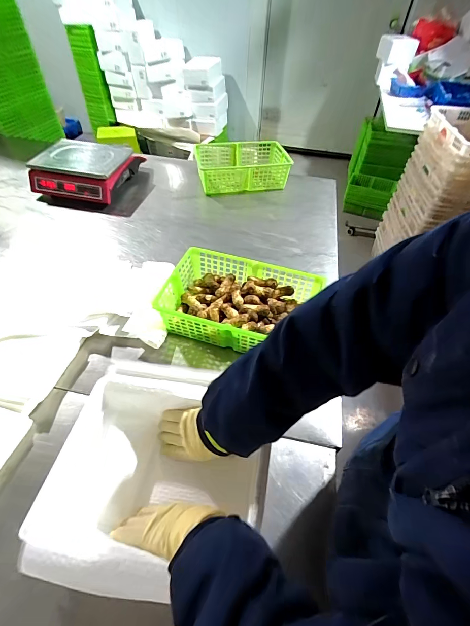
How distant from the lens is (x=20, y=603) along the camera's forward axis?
0.442 meters

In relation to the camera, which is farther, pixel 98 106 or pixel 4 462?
pixel 98 106

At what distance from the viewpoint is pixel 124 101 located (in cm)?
213.0

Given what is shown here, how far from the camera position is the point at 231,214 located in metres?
1.037

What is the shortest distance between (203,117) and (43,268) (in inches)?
73.62

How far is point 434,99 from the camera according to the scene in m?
1.695

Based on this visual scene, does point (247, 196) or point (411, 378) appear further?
point (247, 196)

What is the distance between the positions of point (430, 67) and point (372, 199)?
28.73 inches

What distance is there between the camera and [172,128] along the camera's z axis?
7.121 feet

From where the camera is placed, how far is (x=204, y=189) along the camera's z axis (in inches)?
42.84

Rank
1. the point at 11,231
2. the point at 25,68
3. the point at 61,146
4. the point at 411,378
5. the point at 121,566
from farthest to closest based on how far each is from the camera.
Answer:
the point at 25,68, the point at 61,146, the point at 11,231, the point at 121,566, the point at 411,378

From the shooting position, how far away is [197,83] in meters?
1.966

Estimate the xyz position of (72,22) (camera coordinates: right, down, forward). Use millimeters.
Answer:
(-981, -1760, 1867)

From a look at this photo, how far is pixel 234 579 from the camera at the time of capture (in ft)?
0.869

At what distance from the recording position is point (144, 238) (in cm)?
94.4

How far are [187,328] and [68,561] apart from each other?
1.375 ft

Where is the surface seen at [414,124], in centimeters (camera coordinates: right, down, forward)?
(90.8, -95.4, 155.8)

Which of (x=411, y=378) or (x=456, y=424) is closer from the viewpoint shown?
(x=456, y=424)

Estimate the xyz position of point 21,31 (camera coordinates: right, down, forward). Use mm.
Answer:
(-814, -1071, 1175)

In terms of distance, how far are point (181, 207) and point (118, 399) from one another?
28.30 inches

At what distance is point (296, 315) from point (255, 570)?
0.239 metres

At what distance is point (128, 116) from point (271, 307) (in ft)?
7.305

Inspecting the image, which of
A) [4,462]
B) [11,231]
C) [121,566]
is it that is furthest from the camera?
[11,231]
